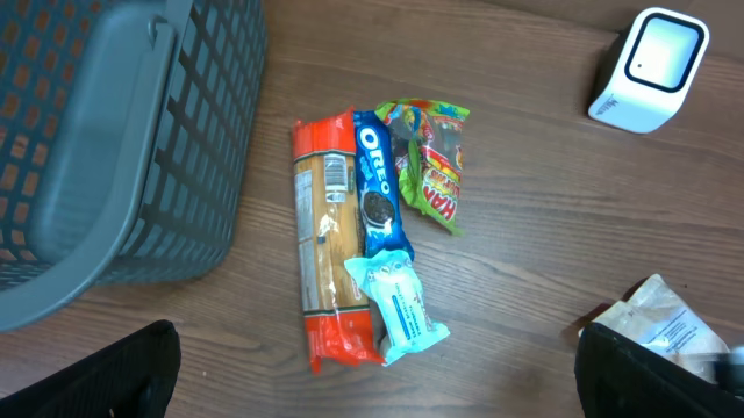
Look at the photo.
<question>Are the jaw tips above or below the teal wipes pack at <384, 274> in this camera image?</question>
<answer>below</answer>
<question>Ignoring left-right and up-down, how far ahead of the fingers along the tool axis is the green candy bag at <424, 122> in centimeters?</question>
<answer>35.7</answer>
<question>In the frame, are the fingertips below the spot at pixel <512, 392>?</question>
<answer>no</answer>
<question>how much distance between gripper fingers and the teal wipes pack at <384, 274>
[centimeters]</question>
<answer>31.3</answer>
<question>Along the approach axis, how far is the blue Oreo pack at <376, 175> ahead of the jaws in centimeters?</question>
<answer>34.9</answer>
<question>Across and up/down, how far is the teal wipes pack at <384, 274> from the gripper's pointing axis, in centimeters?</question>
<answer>right: 1.2, down: 16.9</answer>
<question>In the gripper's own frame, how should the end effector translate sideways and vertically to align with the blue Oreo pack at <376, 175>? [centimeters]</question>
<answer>right: 0.3, down: 8.9</answer>
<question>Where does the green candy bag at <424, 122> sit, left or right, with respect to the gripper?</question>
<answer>right</answer>
